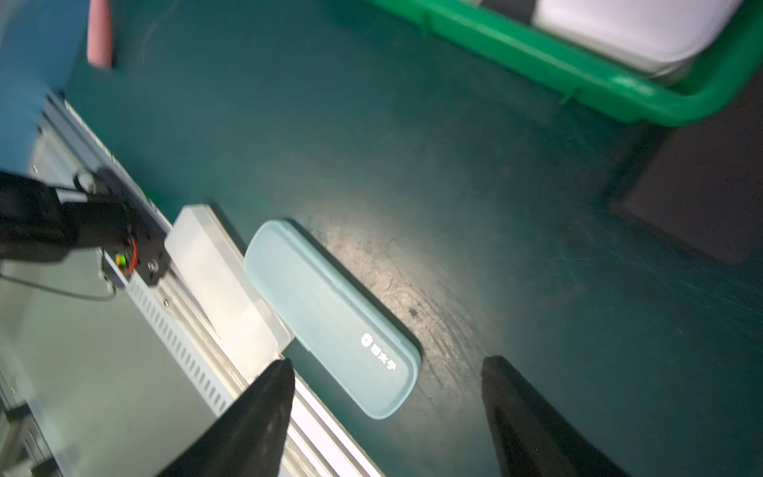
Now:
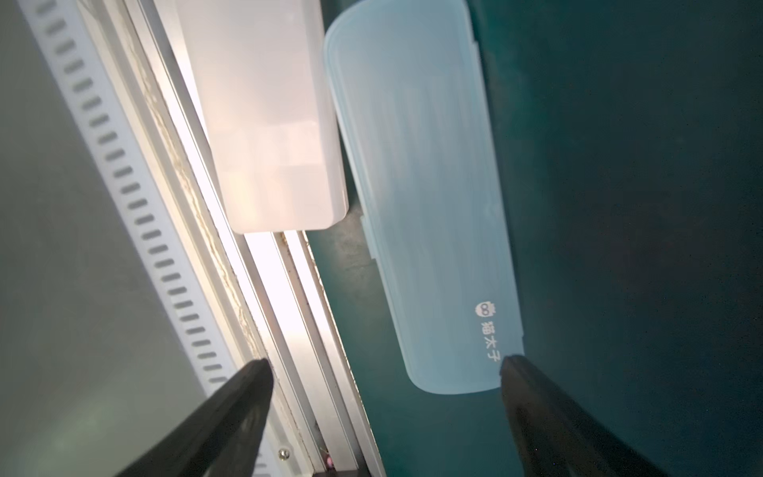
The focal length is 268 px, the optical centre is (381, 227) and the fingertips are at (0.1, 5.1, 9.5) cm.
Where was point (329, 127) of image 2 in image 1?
[260, 304]
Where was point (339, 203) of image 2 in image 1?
[280, 335]
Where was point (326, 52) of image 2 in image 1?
[245, 268]
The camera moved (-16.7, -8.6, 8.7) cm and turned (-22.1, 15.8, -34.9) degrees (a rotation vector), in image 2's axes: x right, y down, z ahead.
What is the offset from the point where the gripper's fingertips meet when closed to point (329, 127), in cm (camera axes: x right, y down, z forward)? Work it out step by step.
Same point in image 1: (260, 304)
Lens distortion: small
Corrected for the turn = (260, 304) rotated by (22.1, -15.8, 34.9) degrees = (160, 82)
Disparity in x = 160 - 329 = -169 px
Pixels from centre = 160 - 381 = -221 px
Depth = (focal length × move right - pixels from centre × move ahead) / disparity = (268 × (-16.7) - (-221) × 8.7) / (-169) = (-4475.6 - (-1922.7)) / (-169) = -2552.9 / (-169) = 15.1 cm
Right of the camera ≈ -2.9 cm
Down from the camera ≈ -5.3 cm
From the fingertips = (right, down, depth) - fingertips = (-2.9, -5.3, 15.1) - (0.1, 5.1, 9.5) = (-3.0, -10.4, 5.6) cm
If I closed now, would that point be between the fingertips? no
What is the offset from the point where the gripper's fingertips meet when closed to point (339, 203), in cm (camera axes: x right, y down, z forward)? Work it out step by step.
Same point in image 1: (280, 335)
Lens distortion: small
Corrected for the turn = (280, 335) rotated by (22.1, -15.8, 34.9) degrees = (172, 130)
Disparity in x = 172 - 339 = -167 px
Pixels from centre = 172 - 381 = -209 px
Depth = (focal length × move right - pixels from centre × move ahead) / disparity = (268 × (-16.7) - (-209) × 8.7) / (-167) = (-4475.6 - (-1818.3)) / (-167) = -2657.3 / (-167) = 15.9 cm
Right of the camera = (x - centre x) × depth / focal length = (339 - 381) × 15.9 / 268 = -2.5 cm
Down from the camera = (y - centre y) × depth / focal length = (203 - 227) × 15.9 / 268 = -1.4 cm
From the fingertips = (right, down, depth) - fingertips = (-2.5, -1.4, 15.9) - (0.1, 5.1, 9.5) = (-2.6, -6.5, 6.4) cm
If I closed now, would that point be between the fingertips? no
